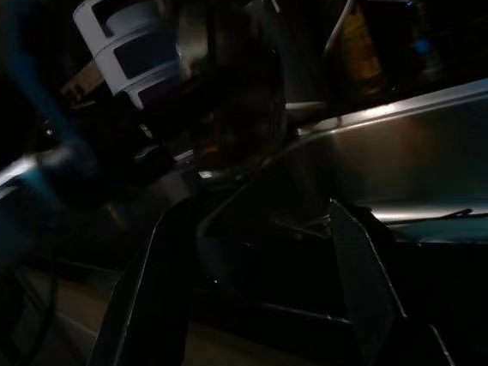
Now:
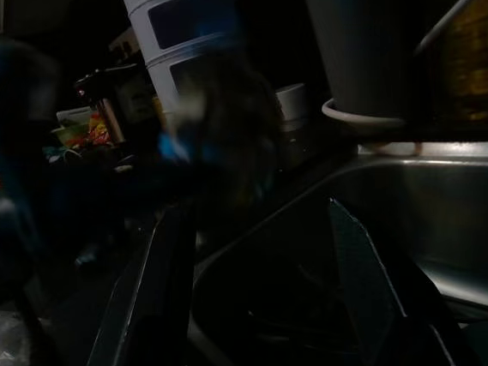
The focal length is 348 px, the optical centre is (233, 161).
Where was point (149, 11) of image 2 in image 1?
[114, 50]
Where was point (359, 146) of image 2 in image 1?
[299, 129]
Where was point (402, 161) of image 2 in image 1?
[331, 132]
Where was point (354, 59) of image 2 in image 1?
[282, 64]
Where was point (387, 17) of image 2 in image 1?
[299, 32]
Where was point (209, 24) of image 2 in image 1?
[164, 55]
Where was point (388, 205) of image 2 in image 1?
[327, 166]
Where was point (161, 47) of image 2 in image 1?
[128, 78]
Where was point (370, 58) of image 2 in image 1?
[293, 62]
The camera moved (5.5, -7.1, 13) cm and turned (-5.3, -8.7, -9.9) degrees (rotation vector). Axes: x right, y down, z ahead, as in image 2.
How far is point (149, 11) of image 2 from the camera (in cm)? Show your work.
In image 1: (114, 50)
Lens distortion: small
Corrected for the turn = (114, 50) rotated by (5.3, 8.7, 9.9) degrees = (190, 4)
Parallax in x = 190 − 149 = 41 px
Pixels from centre = 190 − 233 = -43 px
Depth = (focal length × move right − pixels from centre × move ahead) / parallax = (348 × 5.5 − (-43) × 13) / 41 = (1914 − (-559)) / 41 = 2473 / 41 = 60.3 cm
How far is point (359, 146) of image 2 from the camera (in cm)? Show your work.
In image 1: (299, 129)
Lens distortion: small
Corrected for the turn = (299, 129) rotated by (5.3, 8.7, 9.9) degrees = (364, 111)
Parallax in y = 111 − 146 = -35 px
Pixels from centre = 111 − 161 = -50 px
Depth = (focal length × move down − pixels from centre × move ahead) / parallax = (348 × (-7.1) − (-50) × 13) / (-35) = (-2470.8 − (-650)) / (-35) = -1820.8 / (-35) = 52.0 cm
